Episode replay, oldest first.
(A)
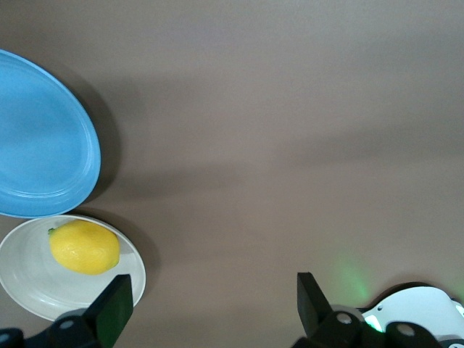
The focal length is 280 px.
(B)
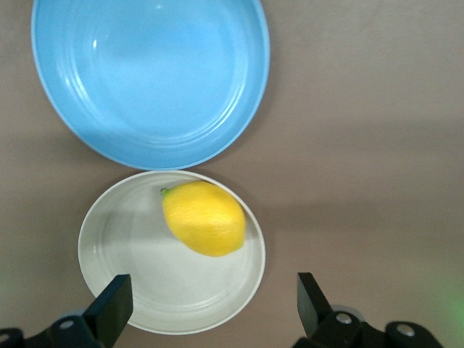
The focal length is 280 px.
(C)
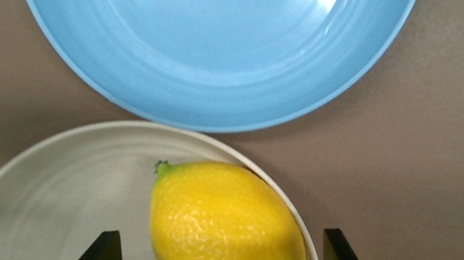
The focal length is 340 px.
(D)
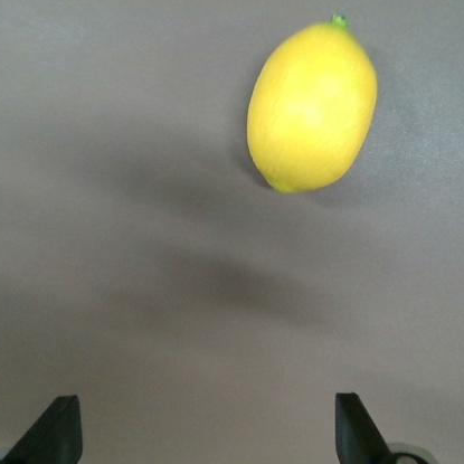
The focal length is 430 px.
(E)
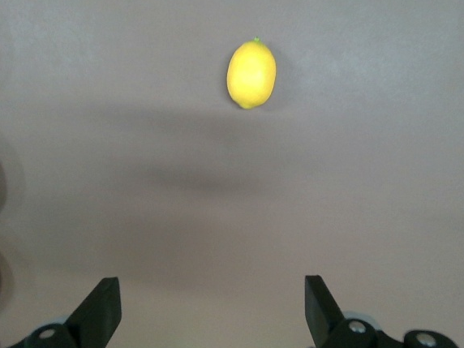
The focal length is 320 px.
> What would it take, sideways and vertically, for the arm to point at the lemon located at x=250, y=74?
right 3.4 cm, up 14.7 cm
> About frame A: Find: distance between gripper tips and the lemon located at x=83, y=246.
24.7 cm
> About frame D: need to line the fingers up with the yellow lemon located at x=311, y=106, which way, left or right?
right
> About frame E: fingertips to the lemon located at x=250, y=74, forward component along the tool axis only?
24.7 cm
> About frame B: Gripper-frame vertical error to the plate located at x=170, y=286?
down 9.2 cm
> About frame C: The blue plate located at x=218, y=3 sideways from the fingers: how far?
left 0.4 cm
